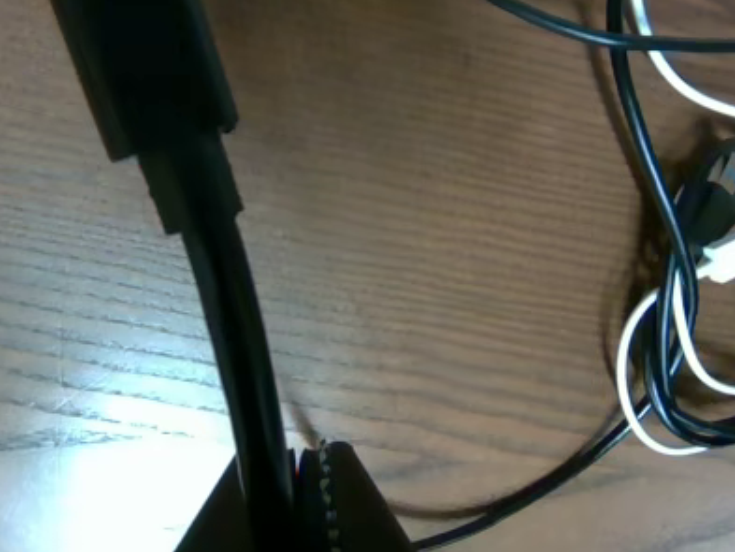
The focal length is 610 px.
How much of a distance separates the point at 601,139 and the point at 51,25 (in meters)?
0.187

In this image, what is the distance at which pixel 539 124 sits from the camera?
21.8 centimetres

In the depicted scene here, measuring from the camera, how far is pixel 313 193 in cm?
20.0

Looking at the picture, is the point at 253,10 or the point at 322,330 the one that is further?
the point at 322,330

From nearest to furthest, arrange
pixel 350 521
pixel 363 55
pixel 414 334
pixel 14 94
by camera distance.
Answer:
pixel 350 521 → pixel 14 94 → pixel 363 55 → pixel 414 334

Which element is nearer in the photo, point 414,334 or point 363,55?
point 363,55

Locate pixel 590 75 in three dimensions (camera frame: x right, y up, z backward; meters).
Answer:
(0.077, 0.070, -0.220)

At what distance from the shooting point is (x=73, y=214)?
18.0cm

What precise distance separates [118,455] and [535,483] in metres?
0.160

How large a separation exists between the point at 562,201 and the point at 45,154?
0.175m

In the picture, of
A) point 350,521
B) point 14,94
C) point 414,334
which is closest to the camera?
point 350,521

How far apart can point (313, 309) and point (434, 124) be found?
7.5cm

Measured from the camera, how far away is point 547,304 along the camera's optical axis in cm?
23.4

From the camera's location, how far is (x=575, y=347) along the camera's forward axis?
0.242 m

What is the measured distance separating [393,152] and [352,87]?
1.00 inches

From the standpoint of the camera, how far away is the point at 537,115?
21.7cm

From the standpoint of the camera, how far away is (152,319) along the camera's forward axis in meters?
0.193

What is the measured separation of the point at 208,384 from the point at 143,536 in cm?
6.1

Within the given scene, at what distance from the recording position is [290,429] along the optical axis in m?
0.216

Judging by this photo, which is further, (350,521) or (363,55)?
(363,55)

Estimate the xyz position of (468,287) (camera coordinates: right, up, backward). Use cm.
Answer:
(3.5, -0.4, -22.4)

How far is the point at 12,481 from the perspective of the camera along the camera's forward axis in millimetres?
191

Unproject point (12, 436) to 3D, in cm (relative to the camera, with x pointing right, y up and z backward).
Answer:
(-11.7, -5.3, -18.8)
